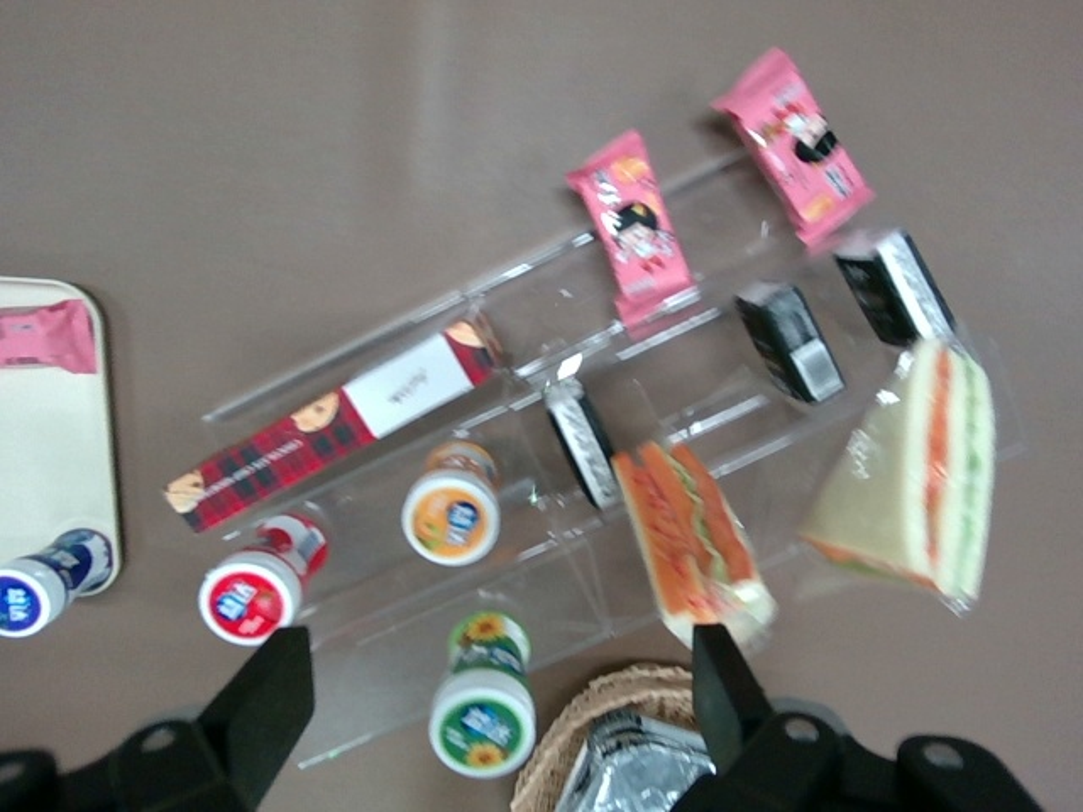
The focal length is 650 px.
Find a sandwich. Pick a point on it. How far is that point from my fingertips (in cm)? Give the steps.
Where the fingertips would meet: pixel (508, 630), depth ≈ 15.5 cm
Sandwich: pixel (694, 545), depth ≈ 32.6 cm
Ahead = object depth - fingertip depth = 32.6 - 15.5 = 17.1 cm
Right of the fingertips ≈ 8.3 cm
Down from the fingertips ≈ 1.6 cm
Distance = √(ahead² + right² + down²) = √(17.1² + 8.3² + 1.6²) = 19.1 cm
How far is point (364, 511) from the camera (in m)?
0.528
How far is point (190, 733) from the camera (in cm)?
9.8
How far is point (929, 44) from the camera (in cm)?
49.0
